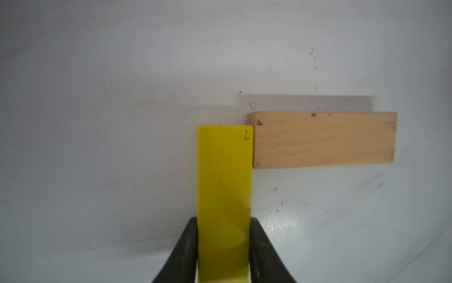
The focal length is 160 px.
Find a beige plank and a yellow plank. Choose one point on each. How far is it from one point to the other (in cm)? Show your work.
Beige plank: at (323, 140), depth: about 8.8 cm
Yellow plank: at (224, 171), depth: about 7.9 cm
Offset in the image plane: about 5.7 cm
Depth offset = 8.8 - 7.9 = 0.9 cm
Straight-line distance = sqrt(offset in the image plane^2 + depth offset^2) = sqrt(5.7^2 + 0.9^2) = 5.8 cm
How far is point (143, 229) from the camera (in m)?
0.094
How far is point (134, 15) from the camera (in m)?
0.083
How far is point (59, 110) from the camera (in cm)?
8.3
